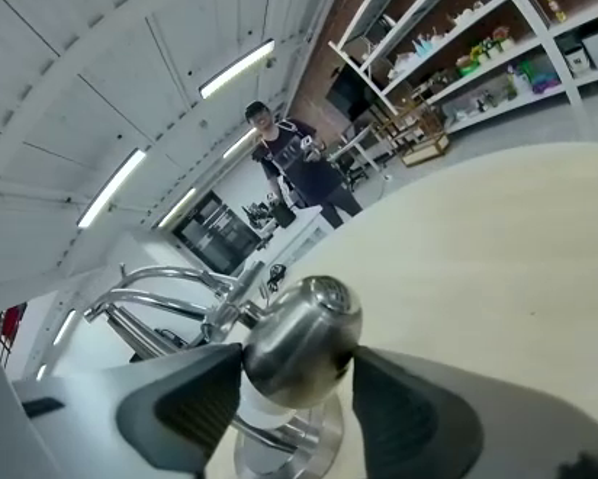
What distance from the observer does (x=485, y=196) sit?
26.6cm

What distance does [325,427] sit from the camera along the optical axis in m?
0.16

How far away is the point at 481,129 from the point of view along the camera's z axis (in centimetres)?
188.1

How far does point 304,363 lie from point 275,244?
4.182 ft

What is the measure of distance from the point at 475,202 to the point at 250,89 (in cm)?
481.7

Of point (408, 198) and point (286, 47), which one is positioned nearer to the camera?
point (408, 198)

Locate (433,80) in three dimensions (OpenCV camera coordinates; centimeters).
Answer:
(152.8, -182.2, 193.8)

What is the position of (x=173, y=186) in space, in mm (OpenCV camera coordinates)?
(-2935, -1243, 4641)

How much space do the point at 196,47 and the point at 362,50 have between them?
235.2cm

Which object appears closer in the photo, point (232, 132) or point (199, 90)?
point (199, 90)

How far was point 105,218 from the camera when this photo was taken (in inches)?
119.13

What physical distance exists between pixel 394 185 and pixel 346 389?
300.9 centimetres

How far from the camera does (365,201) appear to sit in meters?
3.22

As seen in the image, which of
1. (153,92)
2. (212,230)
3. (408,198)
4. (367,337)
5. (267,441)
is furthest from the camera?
(212,230)

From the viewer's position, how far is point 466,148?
1.90 metres

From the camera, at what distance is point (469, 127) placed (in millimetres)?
2151

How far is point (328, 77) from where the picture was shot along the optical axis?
12.315 ft

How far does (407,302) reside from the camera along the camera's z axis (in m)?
0.26

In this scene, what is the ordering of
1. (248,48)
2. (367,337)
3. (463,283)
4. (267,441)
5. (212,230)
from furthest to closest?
(212,230) → (248,48) → (367,337) → (463,283) → (267,441)

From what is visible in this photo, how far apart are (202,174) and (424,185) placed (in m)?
5.23

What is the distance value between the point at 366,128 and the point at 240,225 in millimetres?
3390

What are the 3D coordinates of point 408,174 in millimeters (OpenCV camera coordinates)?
(1438, -851, 2634)

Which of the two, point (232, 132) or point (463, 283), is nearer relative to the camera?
point (463, 283)
